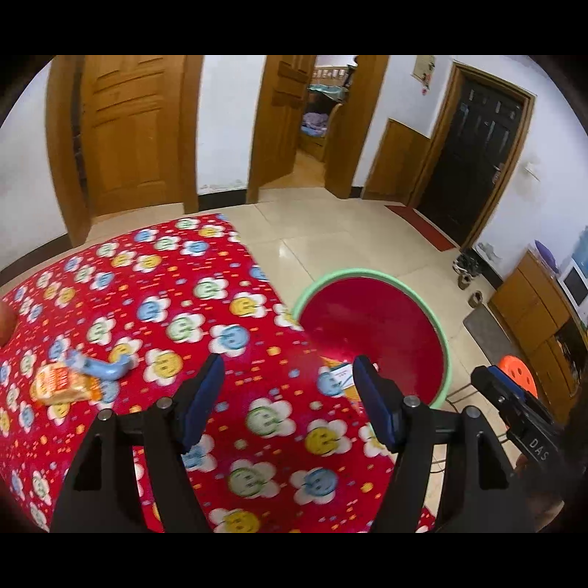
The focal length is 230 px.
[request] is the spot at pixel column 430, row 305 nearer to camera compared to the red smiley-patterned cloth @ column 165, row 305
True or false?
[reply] False
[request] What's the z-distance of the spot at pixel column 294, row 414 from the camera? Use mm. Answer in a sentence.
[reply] I'd estimate 177 millimeters.
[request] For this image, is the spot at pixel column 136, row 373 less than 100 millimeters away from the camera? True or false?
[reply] False
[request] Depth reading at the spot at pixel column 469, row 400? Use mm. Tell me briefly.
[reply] 739 millimeters or so.
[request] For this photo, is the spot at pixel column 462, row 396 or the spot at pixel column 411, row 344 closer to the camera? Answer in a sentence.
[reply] It looks like the spot at pixel column 411, row 344 is nearer.
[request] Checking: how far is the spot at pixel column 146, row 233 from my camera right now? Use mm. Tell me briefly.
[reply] 306 millimeters or so.
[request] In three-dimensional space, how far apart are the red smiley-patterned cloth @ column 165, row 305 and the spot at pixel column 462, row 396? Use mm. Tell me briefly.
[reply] Roughly 1176 millimeters in a straight line.
